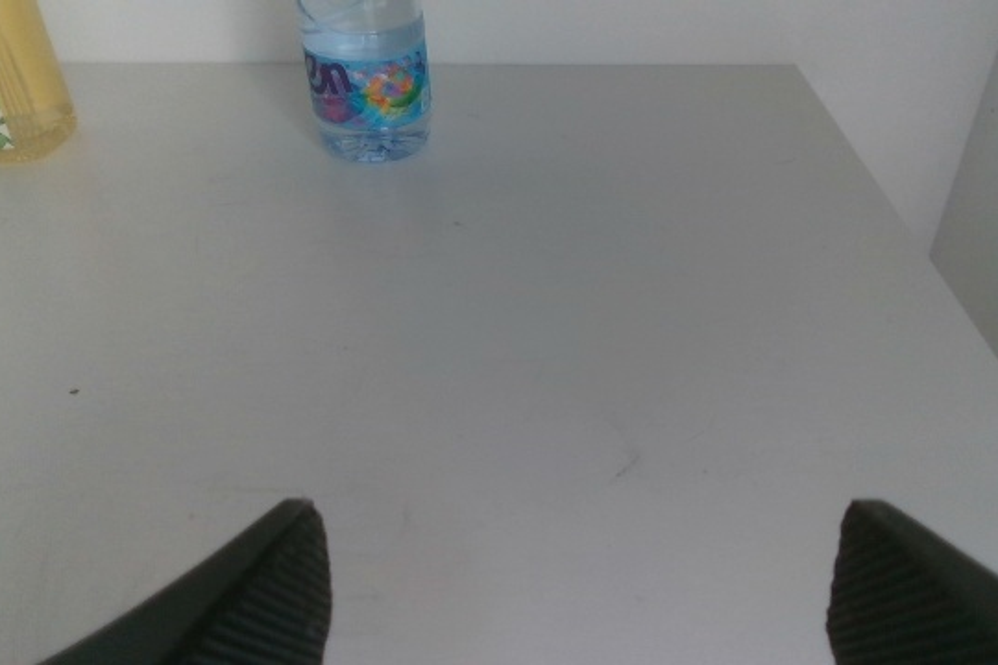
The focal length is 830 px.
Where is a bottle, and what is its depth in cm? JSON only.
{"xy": [363, 34], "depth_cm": 43.4}
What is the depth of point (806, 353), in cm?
35.2
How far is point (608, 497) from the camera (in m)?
0.285
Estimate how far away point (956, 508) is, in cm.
28.5
